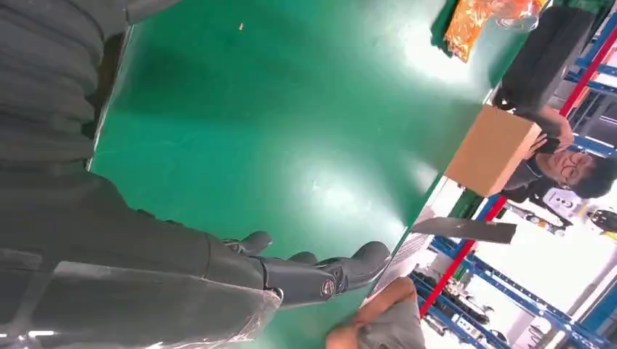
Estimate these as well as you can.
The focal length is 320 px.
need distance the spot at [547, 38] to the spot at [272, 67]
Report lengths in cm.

83.2 cm

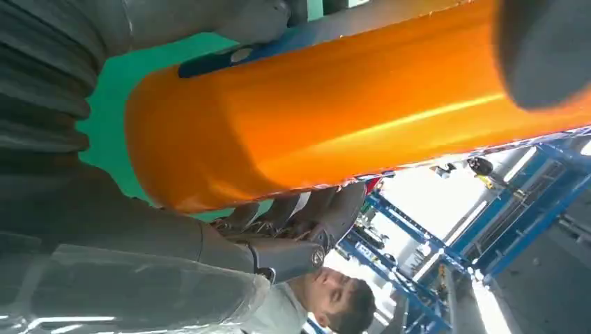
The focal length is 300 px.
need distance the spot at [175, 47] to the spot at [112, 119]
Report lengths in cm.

8.6 cm

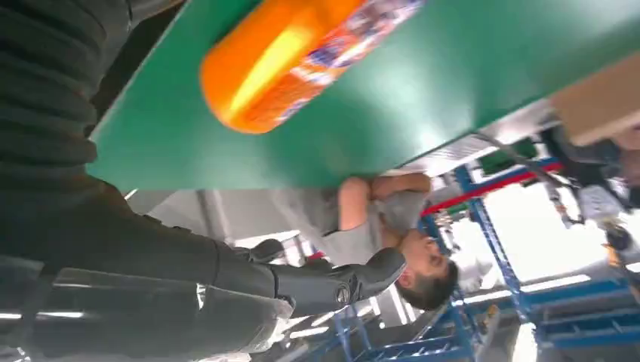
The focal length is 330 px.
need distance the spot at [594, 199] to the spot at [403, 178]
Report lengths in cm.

284.5 cm

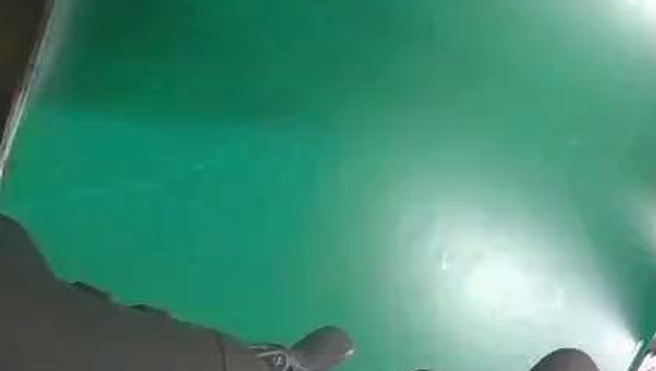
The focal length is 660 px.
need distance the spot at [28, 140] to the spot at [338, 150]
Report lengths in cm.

11.4 cm

